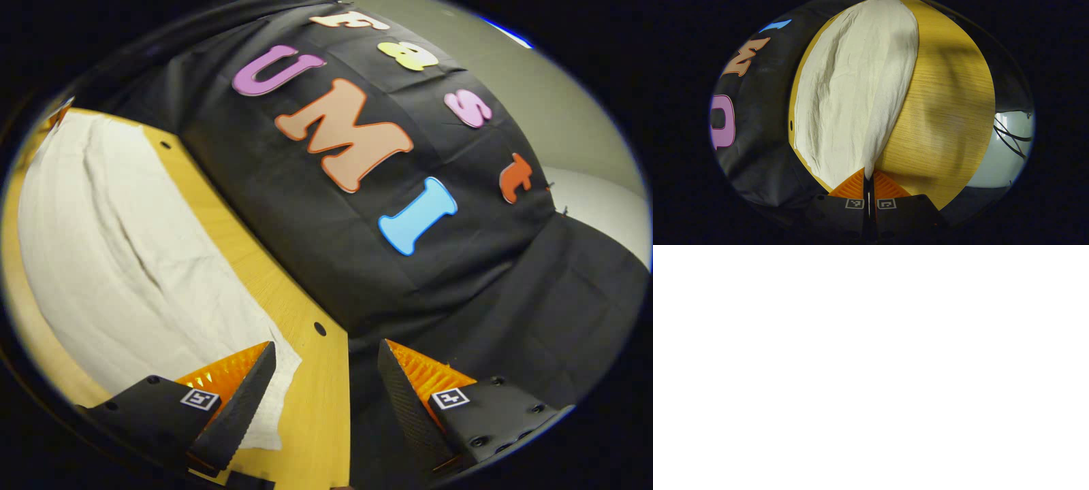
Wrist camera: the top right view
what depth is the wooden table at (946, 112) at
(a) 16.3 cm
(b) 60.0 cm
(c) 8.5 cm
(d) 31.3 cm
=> c
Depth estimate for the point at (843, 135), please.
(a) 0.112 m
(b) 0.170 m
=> b
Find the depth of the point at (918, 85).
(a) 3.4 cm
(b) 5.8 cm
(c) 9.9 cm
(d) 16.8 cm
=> c
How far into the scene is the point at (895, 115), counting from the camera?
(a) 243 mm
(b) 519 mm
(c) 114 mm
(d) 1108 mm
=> c
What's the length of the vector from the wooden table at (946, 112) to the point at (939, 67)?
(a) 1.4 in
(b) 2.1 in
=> b
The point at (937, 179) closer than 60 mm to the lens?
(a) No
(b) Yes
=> a
